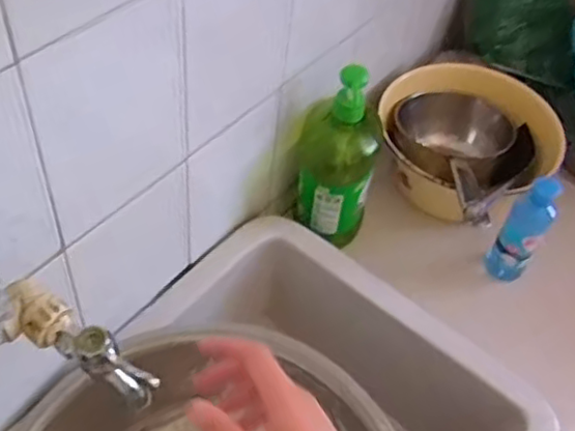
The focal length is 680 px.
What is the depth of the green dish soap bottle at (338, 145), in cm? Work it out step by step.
Edges: (359, 64), (318, 235)
True span ~ 21.0 cm
Span in pixels = sqrt((359 - 318)**2 + (235 - 64)**2) = 176 px
Depth = focal length * true span / span in pixels = 680 * 21.0 / 176 = 81.1 cm
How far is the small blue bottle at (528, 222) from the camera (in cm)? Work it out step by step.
Edges: (556, 176), (493, 277)
True span ~ 14.2 cm
Span in pixels = sqrt((556 - 493)**2 + (277 - 176)**2) = 119 px
Depth = focal length * true span / span in pixels = 680 * 14.2 / 119 = 81.1 cm
